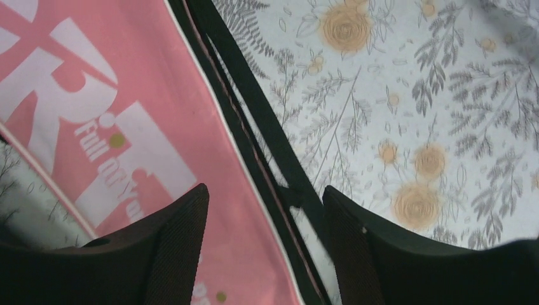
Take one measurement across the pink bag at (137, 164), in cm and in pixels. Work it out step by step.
Actual span ≈ 17.0 cm
Opposite edges: (64, 204), (236, 111)
Span in the image = √((236 − 64)² + (204 − 111)²) = 196 px
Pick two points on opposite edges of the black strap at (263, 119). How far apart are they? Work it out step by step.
Actual span ≈ 1.8 cm
Opposite edges: (256, 124), (274, 114)
Span in the image = √((274 − 256)² + (124 − 114)²) = 21 px
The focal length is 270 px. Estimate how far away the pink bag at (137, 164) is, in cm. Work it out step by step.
Distance = focal length × actual span / span in the image = 270 × 17.0 / 196 = 23.4 cm
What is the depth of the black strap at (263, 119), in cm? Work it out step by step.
Distance = focal length × actual span / span in the image = 270 × 1.8 / 21 = 23.1 cm
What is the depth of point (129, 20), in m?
0.227
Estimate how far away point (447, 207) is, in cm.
24.2
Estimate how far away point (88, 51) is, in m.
0.233
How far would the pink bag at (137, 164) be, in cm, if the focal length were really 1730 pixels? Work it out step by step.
Distance = focal length × actual span / span in the image = 1730 × 17.0 / 196 = 150.1 cm
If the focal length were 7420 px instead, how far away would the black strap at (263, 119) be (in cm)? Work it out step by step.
Distance = focal length × actual span / span in the image = 7420 × 1.8 / 21 = 636.0 cm
